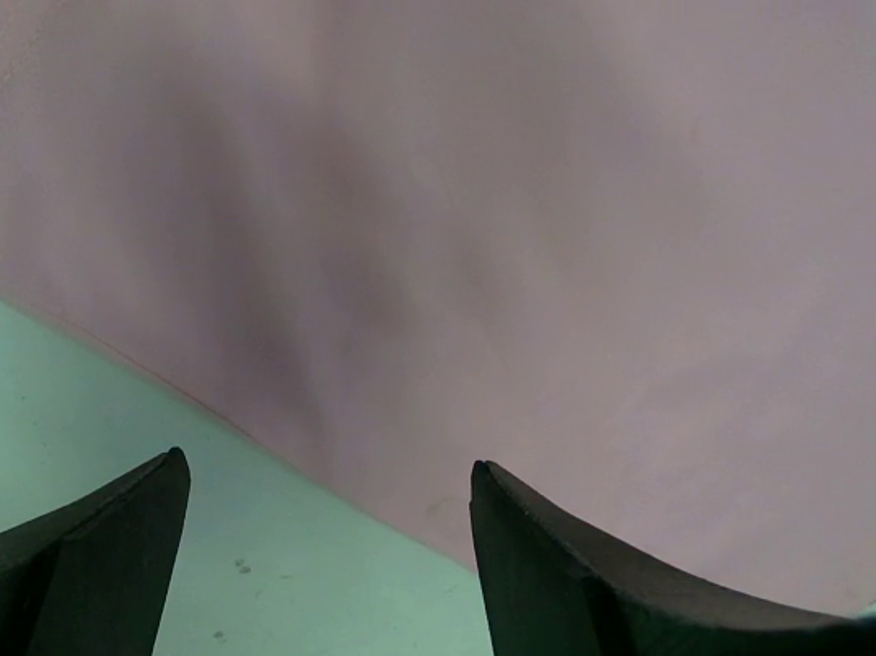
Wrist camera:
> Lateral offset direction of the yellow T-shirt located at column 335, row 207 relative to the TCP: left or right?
I can't find the yellow T-shirt in this picture.
